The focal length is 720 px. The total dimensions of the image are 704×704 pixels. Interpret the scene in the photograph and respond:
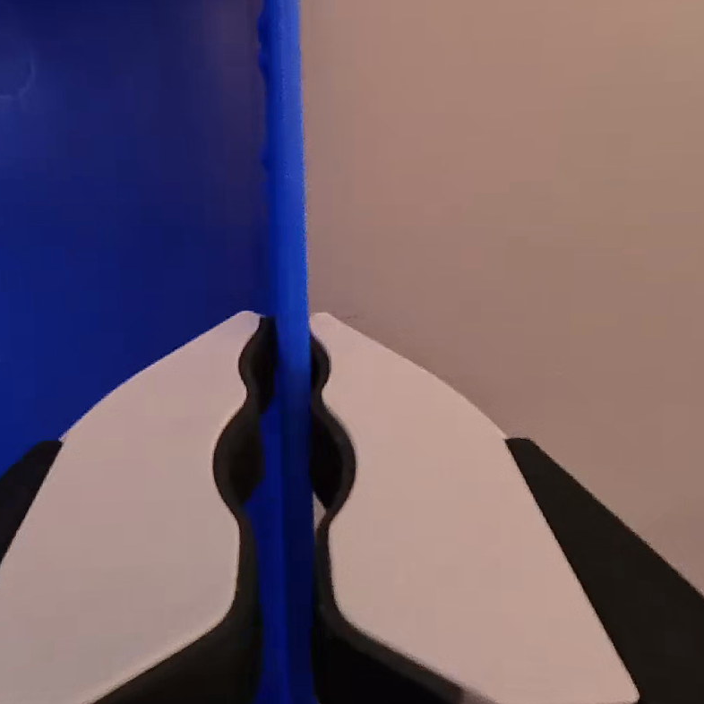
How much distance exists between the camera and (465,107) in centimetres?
20.6

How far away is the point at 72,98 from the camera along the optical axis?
202mm

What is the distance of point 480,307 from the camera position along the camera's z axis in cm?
21.3

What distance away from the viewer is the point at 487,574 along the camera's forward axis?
78mm

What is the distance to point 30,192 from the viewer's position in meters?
0.205

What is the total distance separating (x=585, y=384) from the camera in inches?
8.53

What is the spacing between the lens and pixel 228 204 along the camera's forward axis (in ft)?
0.675
